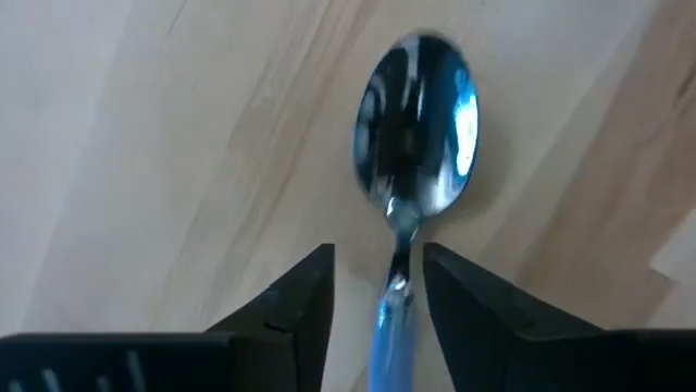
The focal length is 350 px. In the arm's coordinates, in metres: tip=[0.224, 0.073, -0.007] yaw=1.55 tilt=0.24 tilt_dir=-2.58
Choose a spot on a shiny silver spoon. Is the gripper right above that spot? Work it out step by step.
Shiny silver spoon: at (417, 124)
Spot straight below the gripper: (384, 252)
Error right in the picture ≈ 0.009 m
Error up in the picture ≈ 0.040 m
Picture right, in the arm's axes = (cos(yaw), sin(yaw)) = (cos(1.55), sin(1.55)) = (0.021, 1.000)
Picture up, in the arm's axes = (-sin(yaw), cos(yaw)) = (-1.000, 0.021)
Move = error right × picture right + error up × picture up = 0.009 × (0.021, 1.000) + 0.040 × (-1.000, 0.021) = (-0.040, 0.010) m
Goal = tip + move = (0.224, 0.073) + (-0.040, 0.010) = (0.184, 0.083) m
Length of the move = √((-0.040)² + 0.010²) = 0.041 m
Lined up (within 0.02 m)? 0.041 ≥ 0.02, so no
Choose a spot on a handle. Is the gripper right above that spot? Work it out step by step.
Handle: at (395, 327)
Spot straight below the gripper: (384, 252)
Error right in the picture ≈ 0.004 m
Error up in the picture ≈ -0.022 m
Picture right, in the arm's axes = (cos(yaw), sin(yaw)) = (cos(1.55), sin(1.55)) = (0.021, 1.000)
Picture up, in the arm's axes = (-sin(yaw), cos(yaw)) = (-1.000, 0.021)
Move = error right × picture right + error up × picture up = 0.004 × (0.021, 1.000) + (-0.022) × (-1.000, 0.021) = (0.022, 0.004) m
Goal = tip + move = (0.224, 0.073) + (0.022, 0.004) = (0.246, 0.077) m
Length of the move = √(0.022² + 0.004²) = 0.022 m
Lined up (within 0.02 m)? 0.022 ≥ 0.02, so no
